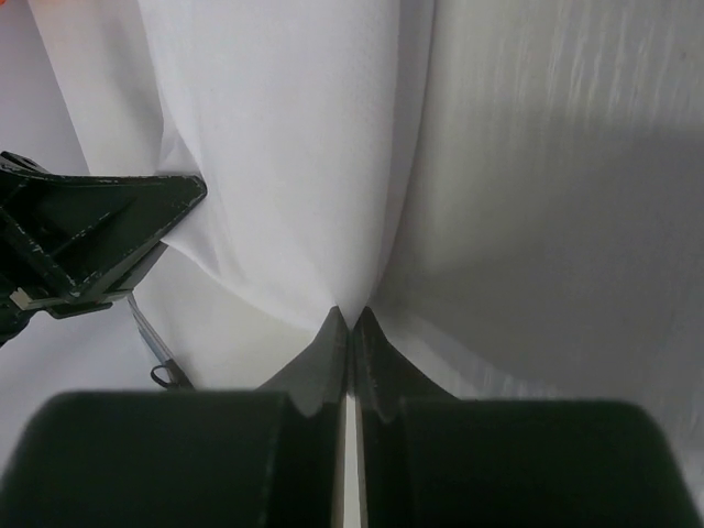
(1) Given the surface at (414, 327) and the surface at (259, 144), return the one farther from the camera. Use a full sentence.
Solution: Ranking the surface at (414, 327) and the surface at (259, 144) by depth, the farther comes out as the surface at (259, 144).
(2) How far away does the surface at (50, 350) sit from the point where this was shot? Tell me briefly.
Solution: The camera is separated from the surface at (50, 350) by 0.681m.
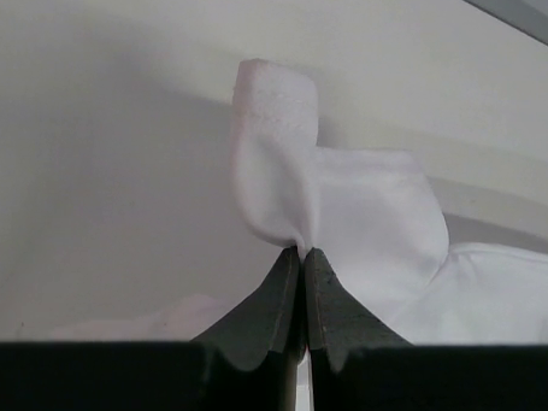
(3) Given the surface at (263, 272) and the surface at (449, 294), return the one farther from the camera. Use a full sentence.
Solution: Ranking the surface at (263, 272) and the surface at (449, 294) by depth, the farther comes out as the surface at (449, 294).
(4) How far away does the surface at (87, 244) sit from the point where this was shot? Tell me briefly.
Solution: The camera is separated from the surface at (87, 244) by 0.220m.
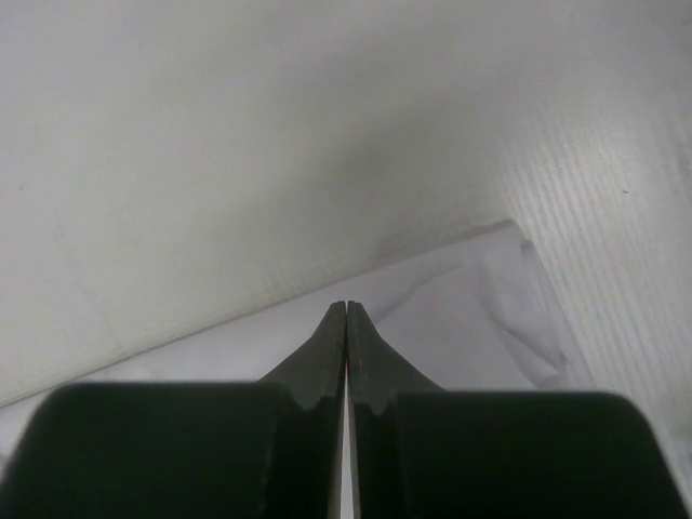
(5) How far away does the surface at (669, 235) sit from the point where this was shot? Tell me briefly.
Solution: The camera is separated from the surface at (669, 235) by 0.162m.
